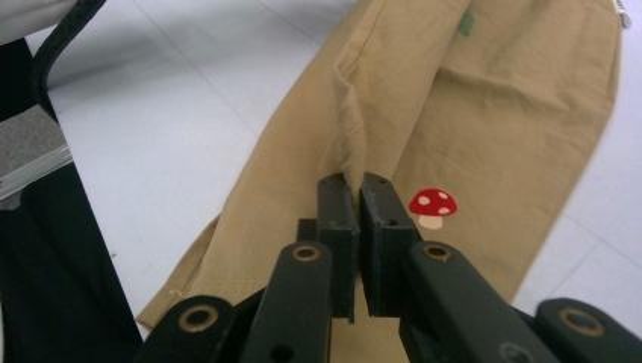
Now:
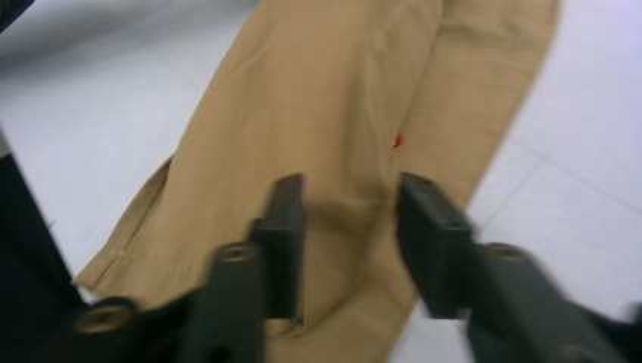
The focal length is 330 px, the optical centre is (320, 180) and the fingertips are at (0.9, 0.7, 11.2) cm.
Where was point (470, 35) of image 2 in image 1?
[525, 102]
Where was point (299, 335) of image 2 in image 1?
out of view
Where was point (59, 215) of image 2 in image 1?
[121, 246]
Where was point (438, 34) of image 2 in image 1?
[493, 97]
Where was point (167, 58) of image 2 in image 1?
[225, 97]
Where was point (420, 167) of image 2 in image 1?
[474, 239]
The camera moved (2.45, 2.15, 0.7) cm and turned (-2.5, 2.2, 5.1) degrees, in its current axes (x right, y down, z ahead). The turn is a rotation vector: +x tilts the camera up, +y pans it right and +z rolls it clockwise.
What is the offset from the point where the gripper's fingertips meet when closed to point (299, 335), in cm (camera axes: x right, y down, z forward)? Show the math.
In image 1: out of view, so can't triangulate
Estimated depth ~ 11.7 cm
Right of the camera = (x - centre x) * depth / focal length = (299 - 320) * 11.7 / 330 = -0.7 cm
Down from the camera = (y - centre y) * depth / focal length = (335 - 180) * 11.7 / 330 = 5.5 cm
Offset = (right, down, depth) - fingertips = (-0.7, 5.5, 11.7) - (0.9, 0.7, 11.2) = (-1.6, 4.8, 0.5) cm
Between the fingers? no
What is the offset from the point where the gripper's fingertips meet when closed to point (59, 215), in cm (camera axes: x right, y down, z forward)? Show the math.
In image 1: (121, 246)
Lens distortion: small
Corrected for the turn = (121, 246) rotated by (2.5, -2.2, -5.1) degrees = (111, 251)
Disparity in x = 111 - 59 = 52 px
Pixels from centre = 111 - 320 = -209 px
Depth = (focal length * move right - pixels from centre * move ahead) / disparity = (330 * 2.45 - (-209) * 0.7) / 52 = (808.5 - (-146.3)) / 52 = 954.8 / 52 = 18.4 cm
Right of the camera ~ -14.7 cm
Down from the camera ~ 2.0 cm
Offset = (right, down, depth) - fingertips = (-14.7, 2.0, 18.4) - (0.9, 0.7, 11.2) = (-15.6, 1.3, 7.2) cm
Between the fingers? no
